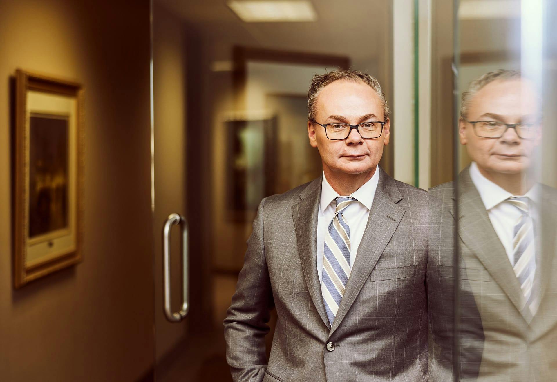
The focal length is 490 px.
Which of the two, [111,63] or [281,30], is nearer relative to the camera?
[281,30]

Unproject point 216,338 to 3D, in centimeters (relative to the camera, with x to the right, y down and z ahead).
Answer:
(-21, 51, 170)

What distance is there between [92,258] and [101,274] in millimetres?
130

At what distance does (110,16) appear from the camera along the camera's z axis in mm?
2949

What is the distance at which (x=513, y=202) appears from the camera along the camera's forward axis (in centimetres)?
69

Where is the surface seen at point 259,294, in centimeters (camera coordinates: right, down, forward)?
(-5, 27, 128)

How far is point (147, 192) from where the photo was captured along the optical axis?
10.7ft

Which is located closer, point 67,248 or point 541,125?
point 541,125

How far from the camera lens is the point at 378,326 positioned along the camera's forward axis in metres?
1.07

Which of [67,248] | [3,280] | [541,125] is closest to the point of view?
[541,125]

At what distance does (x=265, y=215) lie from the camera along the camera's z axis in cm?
126

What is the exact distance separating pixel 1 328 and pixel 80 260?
600 mm

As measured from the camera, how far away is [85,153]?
2748mm

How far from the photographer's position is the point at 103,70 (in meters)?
2.89

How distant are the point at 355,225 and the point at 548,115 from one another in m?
0.53

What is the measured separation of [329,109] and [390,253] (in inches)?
13.4

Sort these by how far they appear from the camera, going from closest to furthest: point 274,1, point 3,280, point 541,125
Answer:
1. point 541,125
2. point 274,1
3. point 3,280

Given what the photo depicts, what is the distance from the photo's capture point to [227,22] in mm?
1619

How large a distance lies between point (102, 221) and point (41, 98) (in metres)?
0.83

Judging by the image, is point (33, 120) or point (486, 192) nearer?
point (486, 192)

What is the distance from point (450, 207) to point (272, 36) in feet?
3.18

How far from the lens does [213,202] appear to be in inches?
66.7

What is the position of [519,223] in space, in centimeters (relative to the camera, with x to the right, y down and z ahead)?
(34, 5, 69)
